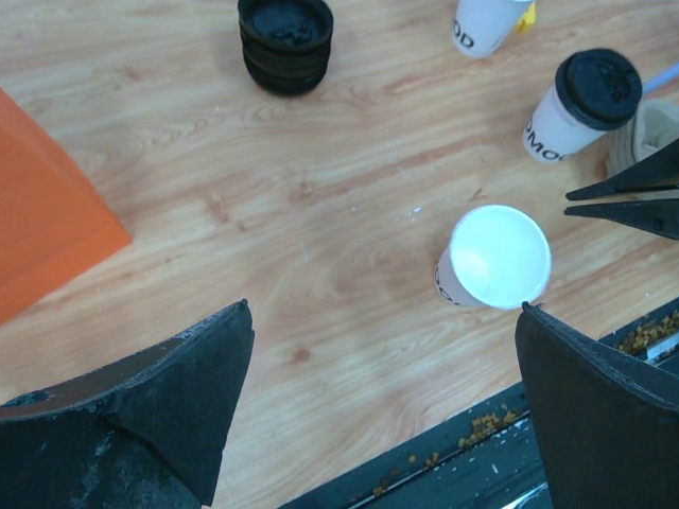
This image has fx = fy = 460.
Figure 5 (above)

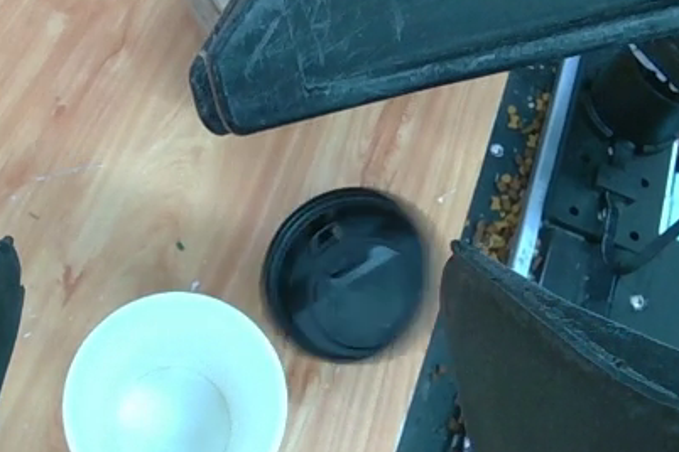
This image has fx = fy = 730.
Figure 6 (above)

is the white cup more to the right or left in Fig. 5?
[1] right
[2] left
1
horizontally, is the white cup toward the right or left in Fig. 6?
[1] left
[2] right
1
